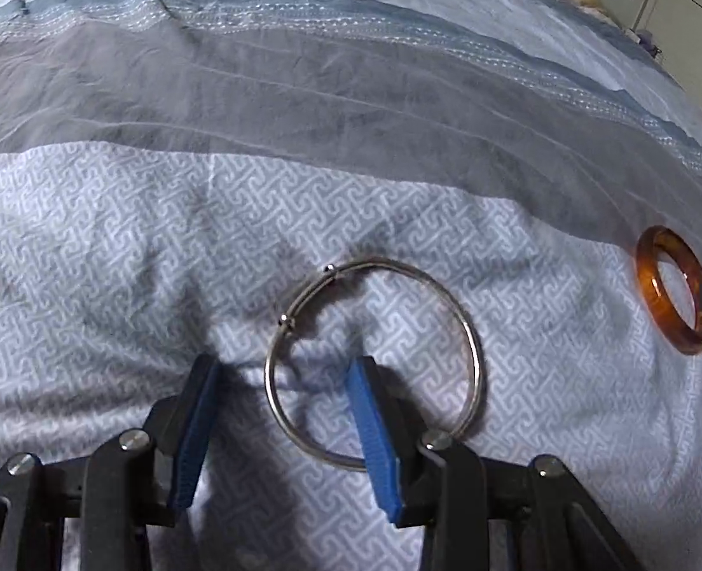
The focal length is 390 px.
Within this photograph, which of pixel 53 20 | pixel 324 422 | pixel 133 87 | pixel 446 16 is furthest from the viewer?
pixel 446 16

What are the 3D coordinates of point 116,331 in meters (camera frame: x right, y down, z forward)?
(-0.063, 0.013, 0.092)

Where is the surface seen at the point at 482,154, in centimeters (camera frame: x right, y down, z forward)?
(6.2, -5.9, 16.6)

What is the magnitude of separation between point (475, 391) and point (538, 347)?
0.105 ft

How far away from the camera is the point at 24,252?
0.095 metres

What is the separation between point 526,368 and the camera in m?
0.120

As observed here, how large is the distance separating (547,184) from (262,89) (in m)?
0.145

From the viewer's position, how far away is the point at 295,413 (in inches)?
3.79

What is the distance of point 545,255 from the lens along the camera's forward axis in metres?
0.145

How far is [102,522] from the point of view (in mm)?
47

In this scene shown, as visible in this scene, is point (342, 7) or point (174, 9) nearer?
point (174, 9)

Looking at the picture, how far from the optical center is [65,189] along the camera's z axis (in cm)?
11.1

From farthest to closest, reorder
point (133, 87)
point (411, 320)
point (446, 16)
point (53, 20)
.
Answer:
point (446, 16), point (53, 20), point (133, 87), point (411, 320)

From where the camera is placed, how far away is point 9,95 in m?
0.137

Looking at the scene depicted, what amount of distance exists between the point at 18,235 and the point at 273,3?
255mm

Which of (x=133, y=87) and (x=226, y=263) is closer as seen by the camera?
(x=226, y=263)

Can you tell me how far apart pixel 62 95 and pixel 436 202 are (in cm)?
18.9

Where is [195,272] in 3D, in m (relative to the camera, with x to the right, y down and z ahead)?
(-0.045, -0.003, 0.108)

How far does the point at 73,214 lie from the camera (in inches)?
4.20

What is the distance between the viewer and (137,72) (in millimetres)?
160

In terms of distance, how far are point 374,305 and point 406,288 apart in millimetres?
13

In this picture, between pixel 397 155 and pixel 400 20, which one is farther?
pixel 400 20

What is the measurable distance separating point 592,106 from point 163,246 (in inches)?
13.55
